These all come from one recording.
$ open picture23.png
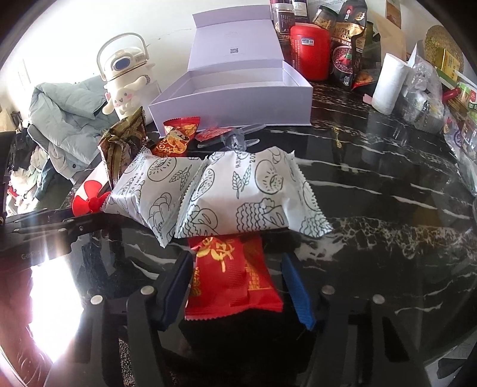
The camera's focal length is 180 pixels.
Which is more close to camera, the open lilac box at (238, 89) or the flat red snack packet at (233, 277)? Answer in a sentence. Of the open lilac box at (238, 89) and the flat red snack packet at (233, 277), the lower depth value goes to the flat red snack packet.
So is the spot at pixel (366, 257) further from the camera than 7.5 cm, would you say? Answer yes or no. Yes.
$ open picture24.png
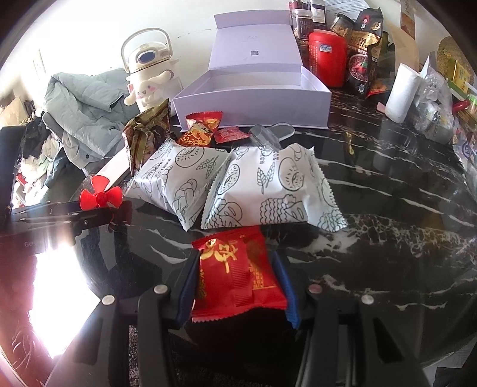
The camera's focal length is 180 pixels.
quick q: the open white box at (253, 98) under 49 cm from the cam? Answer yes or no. Yes.
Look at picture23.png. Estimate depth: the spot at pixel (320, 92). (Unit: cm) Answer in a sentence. Relative to the camera, the spot at pixel (320, 92) sits at a depth of 31.0 cm.
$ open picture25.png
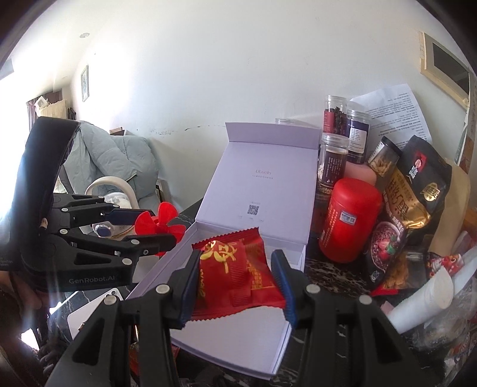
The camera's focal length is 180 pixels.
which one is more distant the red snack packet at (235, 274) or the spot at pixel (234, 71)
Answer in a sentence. Between the red snack packet at (235, 274) and the spot at pixel (234, 71), the object deeper in the scene is the spot at pixel (234, 71).
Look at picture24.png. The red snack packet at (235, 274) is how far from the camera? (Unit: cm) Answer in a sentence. From the look of it, the red snack packet at (235, 274) is 9.5 cm from the camera.
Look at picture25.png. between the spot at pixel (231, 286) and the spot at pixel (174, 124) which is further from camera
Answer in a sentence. Comparing how far the spot at pixel (231, 286) and the spot at pixel (174, 124) are from the camera, the farther is the spot at pixel (174, 124).
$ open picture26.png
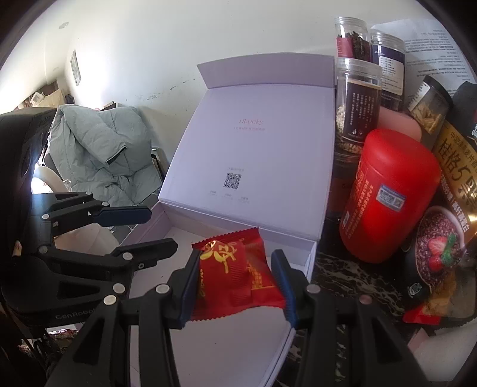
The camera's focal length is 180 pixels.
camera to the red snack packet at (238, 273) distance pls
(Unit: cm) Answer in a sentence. The red snack packet at (238, 273) has a depth from the camera of 9.5 cm.
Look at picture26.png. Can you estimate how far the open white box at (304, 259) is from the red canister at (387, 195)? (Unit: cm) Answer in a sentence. The estimated distance from the open white box at (304, 259) to the red canister at (387, 195) is 11.9 cm.
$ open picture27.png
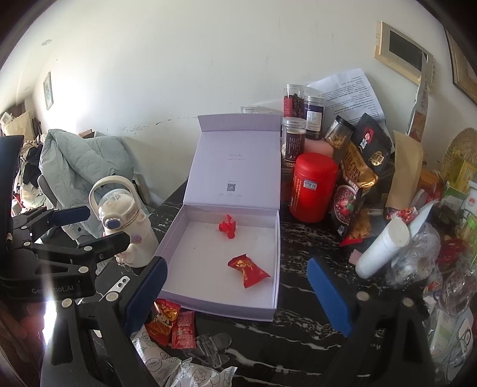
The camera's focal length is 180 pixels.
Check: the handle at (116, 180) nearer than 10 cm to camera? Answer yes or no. No.
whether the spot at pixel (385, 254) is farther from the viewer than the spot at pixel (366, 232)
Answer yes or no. No.
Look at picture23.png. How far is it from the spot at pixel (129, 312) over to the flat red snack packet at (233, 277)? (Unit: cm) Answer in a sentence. The flat red snack packet at (233, 277) lies at a distance from the spot at pixel (129, 312) of about 5.7 cm.
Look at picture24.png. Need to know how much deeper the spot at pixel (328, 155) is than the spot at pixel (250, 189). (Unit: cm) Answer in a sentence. How much farther the spot at pixel (328, 155) is than the spot at pixel (250, 189) from the camera: 7.1 cm.
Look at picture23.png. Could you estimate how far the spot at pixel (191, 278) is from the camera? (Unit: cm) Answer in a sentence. The estimated depth of the spot at pixel (191, 278) from the camera is 10.2 cm.
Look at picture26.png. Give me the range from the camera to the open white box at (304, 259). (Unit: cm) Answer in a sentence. The open white box at (304, 259) appears at a camera distance of 20.0 cm.
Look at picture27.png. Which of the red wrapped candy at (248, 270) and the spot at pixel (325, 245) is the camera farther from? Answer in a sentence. Of the red wrapped candy at (248, 270) and the spot at pixel (325, 245), the one with the larger depth is the spot at pixel (325, 245).
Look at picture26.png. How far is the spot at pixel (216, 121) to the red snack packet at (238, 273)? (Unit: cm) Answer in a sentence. The vector from the spot at pixel (216, 121) to the red snack packet at (238, 273) has a length of 23.5 cm.
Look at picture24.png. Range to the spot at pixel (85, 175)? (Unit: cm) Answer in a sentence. The spot at pixel (85, 175) is at a depth of 62.3 cm.
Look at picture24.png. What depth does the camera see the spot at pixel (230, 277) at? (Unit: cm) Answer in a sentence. Measured from the camera, the spot at pixel (230, 277) is 9.4 cm away.
